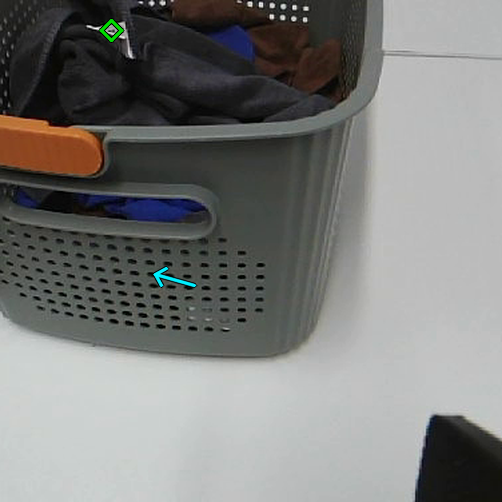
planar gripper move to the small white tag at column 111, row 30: Left by 3.8 centimetres, up by 7.9 centimetres.
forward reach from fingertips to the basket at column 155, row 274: 25.7 centimetres.
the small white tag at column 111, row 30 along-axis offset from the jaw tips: 36.0 centimetres.
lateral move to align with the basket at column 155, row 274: Left by 1.0 centimetres.
